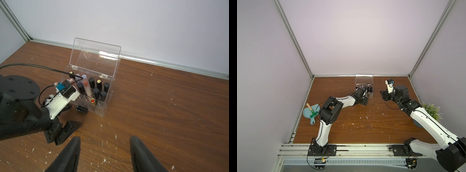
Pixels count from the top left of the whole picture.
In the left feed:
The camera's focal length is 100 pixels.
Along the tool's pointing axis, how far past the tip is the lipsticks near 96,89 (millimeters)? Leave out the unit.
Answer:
235
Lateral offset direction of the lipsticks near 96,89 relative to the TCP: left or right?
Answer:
left
